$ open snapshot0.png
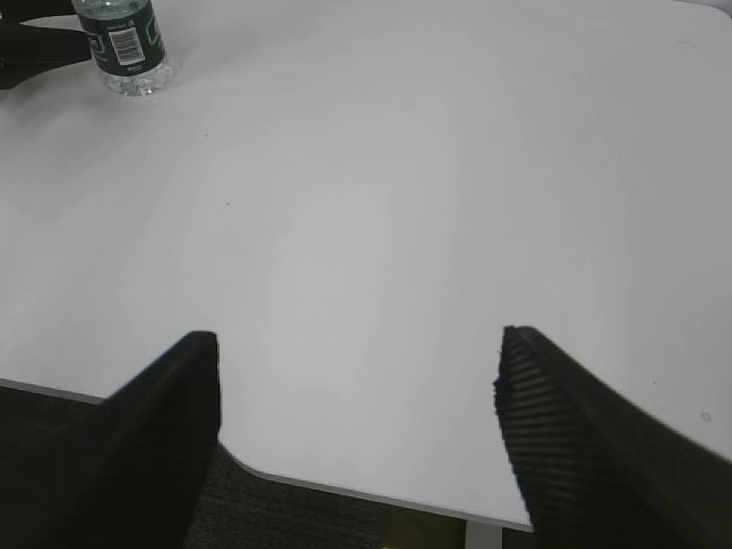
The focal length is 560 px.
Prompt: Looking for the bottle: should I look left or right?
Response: left

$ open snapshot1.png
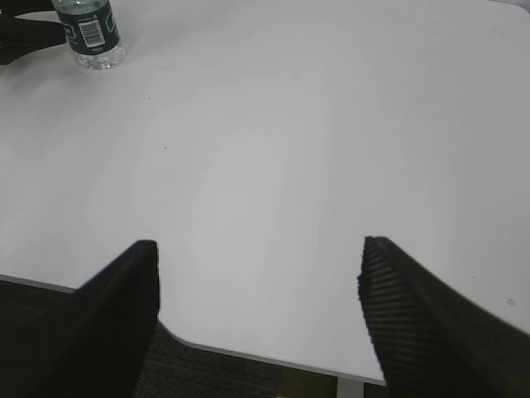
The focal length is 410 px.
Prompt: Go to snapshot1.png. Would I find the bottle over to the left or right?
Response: left

